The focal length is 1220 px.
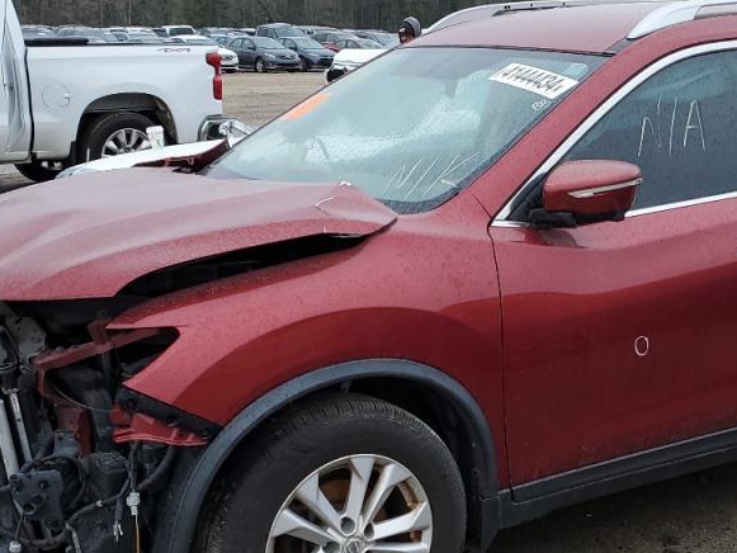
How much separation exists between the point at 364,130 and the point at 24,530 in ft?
5.82

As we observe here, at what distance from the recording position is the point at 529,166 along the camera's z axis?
3573 mm

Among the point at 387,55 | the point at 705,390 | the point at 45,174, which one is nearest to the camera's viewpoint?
the point at 705,390

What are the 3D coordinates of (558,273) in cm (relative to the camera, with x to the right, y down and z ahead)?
(55, -1, 350)

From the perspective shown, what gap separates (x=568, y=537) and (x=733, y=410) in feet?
2.56

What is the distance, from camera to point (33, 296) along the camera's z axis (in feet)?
9.85

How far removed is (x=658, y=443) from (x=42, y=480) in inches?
73.3

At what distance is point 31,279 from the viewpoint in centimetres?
305

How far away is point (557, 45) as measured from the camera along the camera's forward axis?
158 inches

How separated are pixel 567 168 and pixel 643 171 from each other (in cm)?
44

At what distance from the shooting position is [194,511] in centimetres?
303

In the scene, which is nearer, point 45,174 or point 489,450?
point 489,450

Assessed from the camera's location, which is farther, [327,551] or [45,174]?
[45,174]

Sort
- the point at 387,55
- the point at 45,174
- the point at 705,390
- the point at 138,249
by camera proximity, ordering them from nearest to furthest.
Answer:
1. the point at 138,249
2. the point at 705,390
3. the point at 387,55
4. the point at 45,174

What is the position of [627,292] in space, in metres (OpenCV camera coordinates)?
(0.77, 0.05, 3.58)

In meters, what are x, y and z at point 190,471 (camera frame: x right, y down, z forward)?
(-0.44, 0.49, 3.05)

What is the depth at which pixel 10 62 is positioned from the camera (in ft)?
37.5

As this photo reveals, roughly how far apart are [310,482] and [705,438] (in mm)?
1453

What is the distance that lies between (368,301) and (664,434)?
3.81 feet

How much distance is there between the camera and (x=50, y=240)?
3243 millimetres

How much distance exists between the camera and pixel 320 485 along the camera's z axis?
319cm

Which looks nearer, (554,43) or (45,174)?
(554,43)

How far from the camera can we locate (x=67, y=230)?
3.30 meters
